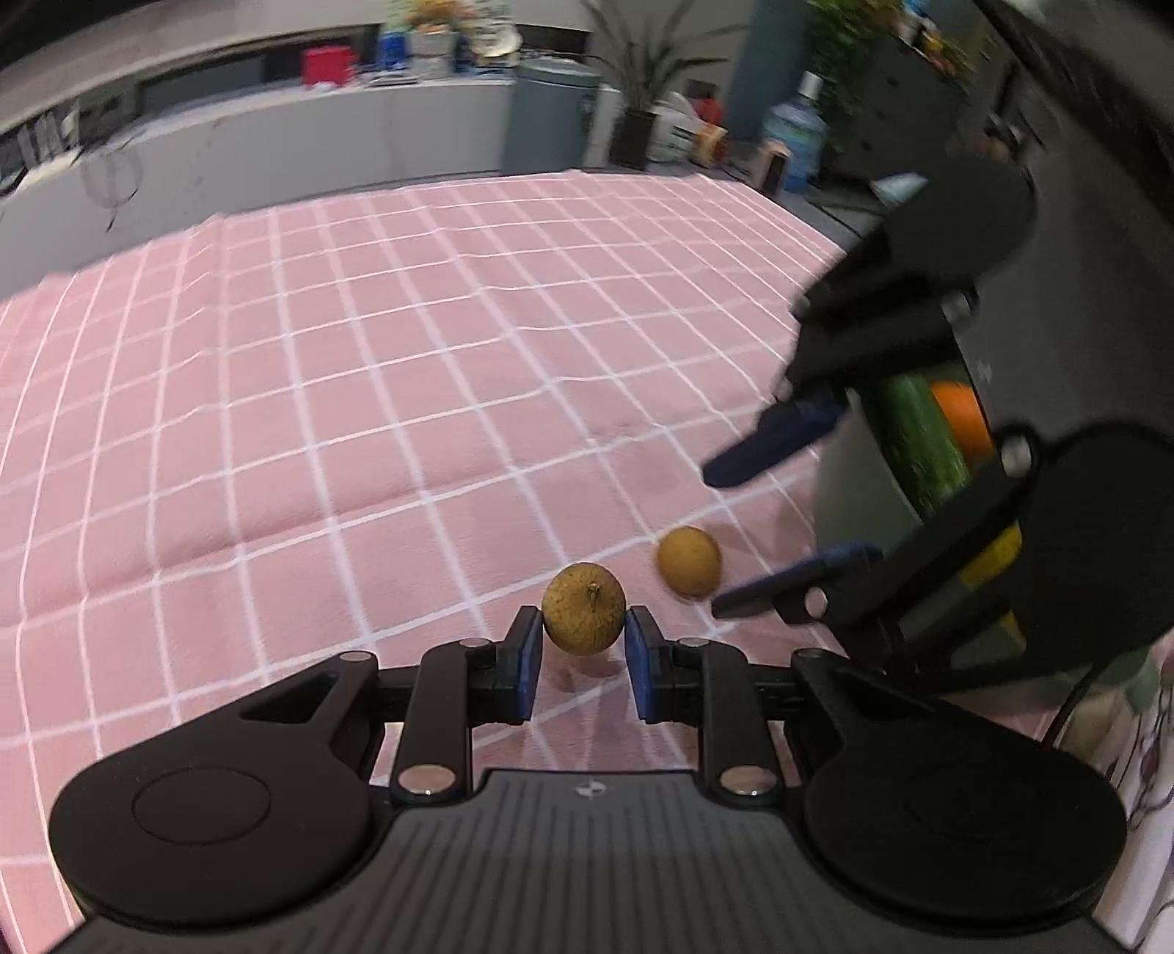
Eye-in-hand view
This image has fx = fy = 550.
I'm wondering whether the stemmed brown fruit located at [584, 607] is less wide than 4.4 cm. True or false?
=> true
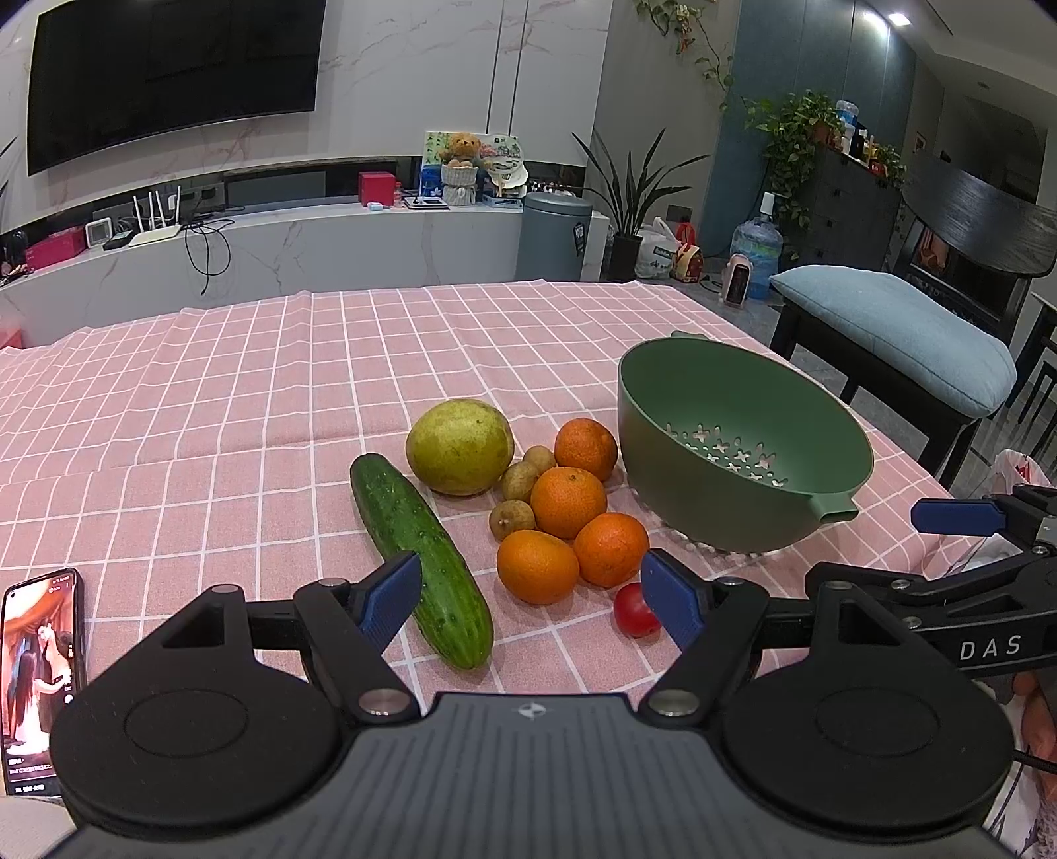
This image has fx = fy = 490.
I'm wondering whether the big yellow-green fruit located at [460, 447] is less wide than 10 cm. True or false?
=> true
